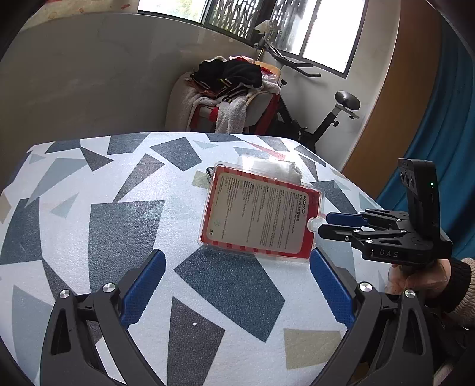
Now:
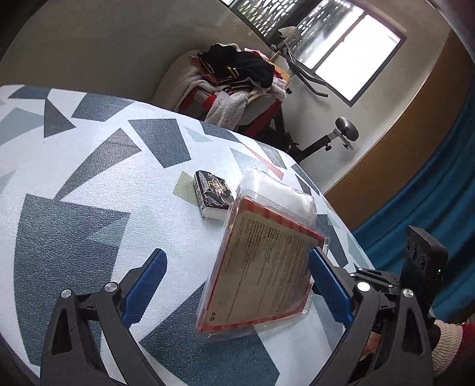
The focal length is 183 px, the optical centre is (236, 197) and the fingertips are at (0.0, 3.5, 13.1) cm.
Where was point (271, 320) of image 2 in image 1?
[266, 253]
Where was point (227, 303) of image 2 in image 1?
[220, 225]
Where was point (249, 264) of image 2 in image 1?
[232, 203]
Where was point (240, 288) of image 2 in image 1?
[228, 217]
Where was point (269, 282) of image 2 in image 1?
[253, 218]
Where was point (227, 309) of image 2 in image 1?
[220, 230]
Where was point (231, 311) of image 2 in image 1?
[224, 232]
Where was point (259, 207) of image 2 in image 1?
[233, 169]
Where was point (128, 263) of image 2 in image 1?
[166, 226]
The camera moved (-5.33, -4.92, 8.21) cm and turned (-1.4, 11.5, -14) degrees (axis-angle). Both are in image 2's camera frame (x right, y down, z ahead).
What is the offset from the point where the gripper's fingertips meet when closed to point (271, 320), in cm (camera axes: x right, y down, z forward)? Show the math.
In image 1: (266, 253)
Lens distortion: too large to triangulate
Depth by eye ~ 14.3 cm
Right of the camera ~ 3.4 cm
Down from the camera ~ 11.6 cm
Offset = (right, down, depth) - fingertips = (3.4, 11.6, 14.3) - (0.0, 3.5, 13.1) = (3.4, 8.1, 1.2) cm
Would closing now pinch that exact spot? no
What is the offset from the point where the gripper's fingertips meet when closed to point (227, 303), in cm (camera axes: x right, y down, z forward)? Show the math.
In image 1: (220, 225)
Lens distortion: too large to triangulate
Depth by eye ~ 11.4 cm
Right of the camera ~ -0.6 cm
Down from the camera ~ 7.4 cm
Offset = (right, down, depth) - fingertips = (-0.6, 7.4, 11.4) - (0.0, 3.5, 13.1) = (-0.6, 3.9, -1.7) cm
Would closing now pinch that exact spot? no
